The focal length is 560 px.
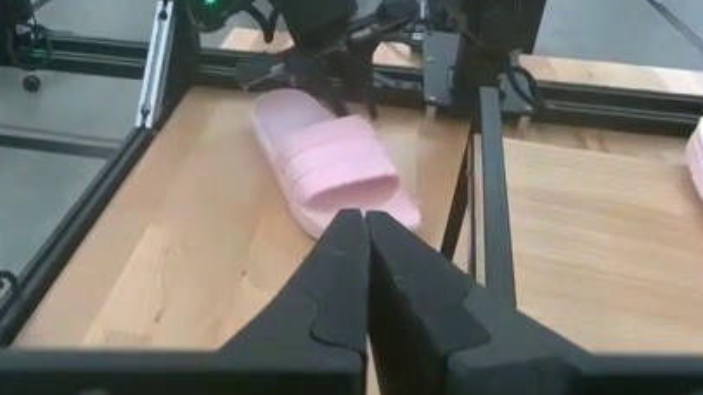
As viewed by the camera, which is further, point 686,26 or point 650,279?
point 686,26

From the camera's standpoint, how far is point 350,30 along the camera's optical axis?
518 millimetres

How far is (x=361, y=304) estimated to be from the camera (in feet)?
0.238

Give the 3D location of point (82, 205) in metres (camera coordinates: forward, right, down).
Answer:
(0.493, -0.245, 0.007)

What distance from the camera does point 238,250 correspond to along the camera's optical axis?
1.554 ft

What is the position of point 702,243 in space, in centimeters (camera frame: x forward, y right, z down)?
(30.1, 17.6, 2.2)

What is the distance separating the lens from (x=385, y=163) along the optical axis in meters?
0.520

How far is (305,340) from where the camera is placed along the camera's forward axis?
0.063 meters

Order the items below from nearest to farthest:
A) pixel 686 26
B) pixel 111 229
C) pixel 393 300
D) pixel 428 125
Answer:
pixel 393 300
pixel 111 229
pixel 428 125
pixel 686 26

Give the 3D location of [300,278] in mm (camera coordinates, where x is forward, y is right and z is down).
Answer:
(80, -7, 11)

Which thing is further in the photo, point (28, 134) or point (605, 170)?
point (28, 134)

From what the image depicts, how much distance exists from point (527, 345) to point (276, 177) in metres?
0.503

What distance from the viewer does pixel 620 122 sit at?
673 millimetres

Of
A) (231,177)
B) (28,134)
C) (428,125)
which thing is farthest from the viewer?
(28,134)

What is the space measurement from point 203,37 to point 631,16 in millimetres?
3316

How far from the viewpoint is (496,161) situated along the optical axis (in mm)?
288

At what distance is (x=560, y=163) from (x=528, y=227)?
0.224 feet

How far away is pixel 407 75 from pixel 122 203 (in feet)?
1.228

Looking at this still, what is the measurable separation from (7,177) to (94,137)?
12.90 inches

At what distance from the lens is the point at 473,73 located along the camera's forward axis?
63.7cm

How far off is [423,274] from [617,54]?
3.235 metres

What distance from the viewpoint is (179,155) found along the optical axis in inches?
22.70

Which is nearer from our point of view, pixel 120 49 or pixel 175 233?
pixel 175 233
